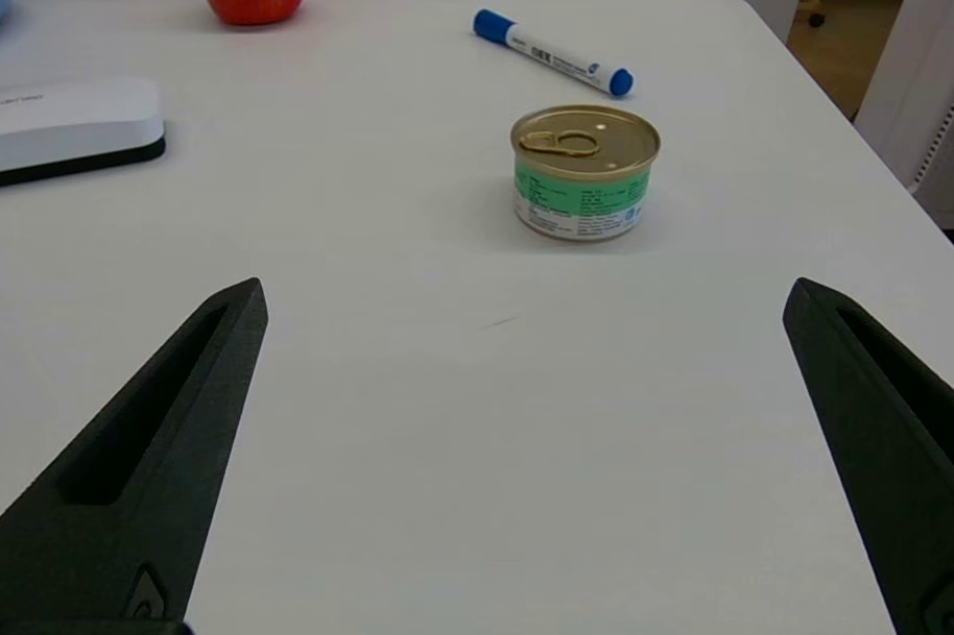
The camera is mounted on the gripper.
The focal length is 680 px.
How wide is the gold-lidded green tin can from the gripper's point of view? Approximately 2.6 inches
